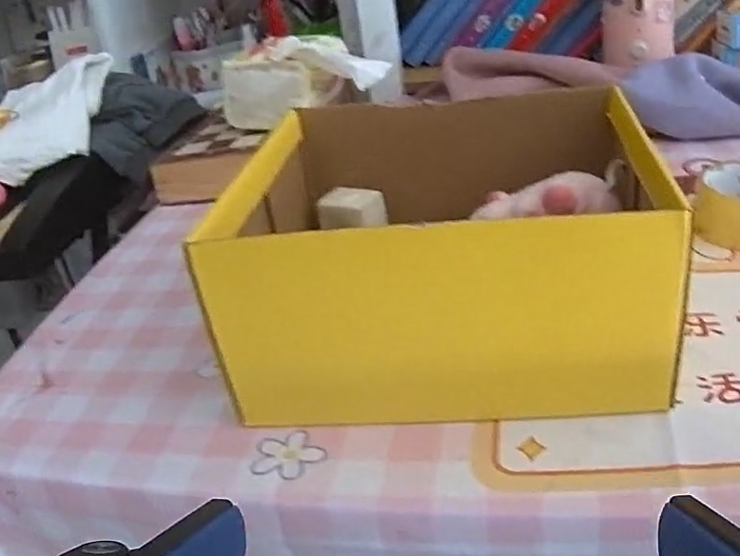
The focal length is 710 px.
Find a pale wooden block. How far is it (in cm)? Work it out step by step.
Pixel: (353, 208)
Edge pixels: (315, 209), (385, 206)
Apparent size = √((385 − 315)² + (209 − 206)²) = 70 px
Physical size ≈ 5.0 cm
Depth = focal length × physical size ÷ apparent size = 710 × 5.0 ÷ 70 = 50.7 cm
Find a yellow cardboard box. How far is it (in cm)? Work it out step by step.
Pixel: (443, 317)
Edge pixels: (189, 274), (689, 246)
Apparent size = √((689 − 189)² + (274 − 246)²) = 501 px
Physical size ≈ 23.8 cm
Depth = focal length × physical size ÷ apparent size = 710 × 23.8 ÷ 501 = 33.7 cm
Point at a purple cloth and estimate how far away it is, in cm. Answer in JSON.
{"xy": [719, 103], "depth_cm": 68.2}
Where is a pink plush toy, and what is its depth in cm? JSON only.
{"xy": [548, 198], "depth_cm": 42.2}
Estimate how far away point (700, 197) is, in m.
0.515
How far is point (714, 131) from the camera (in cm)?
69.1
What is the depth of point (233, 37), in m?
0.956
